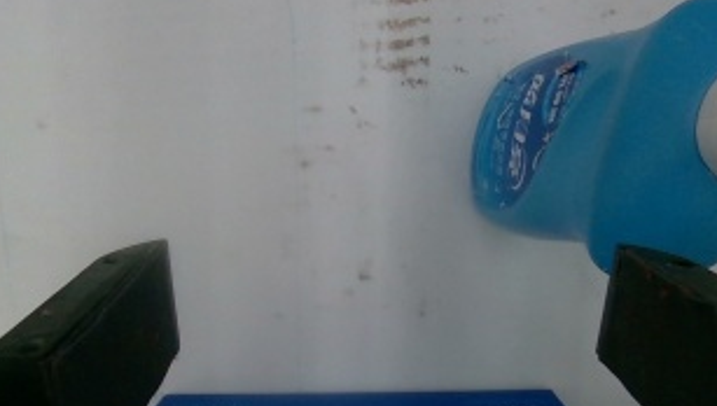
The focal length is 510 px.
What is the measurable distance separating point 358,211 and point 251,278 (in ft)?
0.253

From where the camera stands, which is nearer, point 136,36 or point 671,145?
point 671,145

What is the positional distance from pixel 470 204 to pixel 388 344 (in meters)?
0.099

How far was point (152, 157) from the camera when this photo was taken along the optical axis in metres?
0.295

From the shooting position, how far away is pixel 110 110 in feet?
0.957

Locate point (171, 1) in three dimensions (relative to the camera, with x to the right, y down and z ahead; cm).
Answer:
(-10.6, -11.4, 28.8)

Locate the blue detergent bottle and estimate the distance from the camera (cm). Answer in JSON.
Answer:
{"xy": [613, 136], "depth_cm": 14.8}

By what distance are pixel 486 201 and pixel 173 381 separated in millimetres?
220

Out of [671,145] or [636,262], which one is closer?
[636,262]

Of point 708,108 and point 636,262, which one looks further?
point 708,108

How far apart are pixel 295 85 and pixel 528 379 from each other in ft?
0.757

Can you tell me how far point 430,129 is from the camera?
300 mm

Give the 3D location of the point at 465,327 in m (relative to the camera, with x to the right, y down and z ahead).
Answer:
(0.066, 0.077, 0.313)

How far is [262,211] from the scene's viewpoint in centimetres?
30.0

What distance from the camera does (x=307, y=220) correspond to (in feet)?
0.988

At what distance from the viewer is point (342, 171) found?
0.982 feet

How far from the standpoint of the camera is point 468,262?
0.309m

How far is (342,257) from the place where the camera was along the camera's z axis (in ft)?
0.999
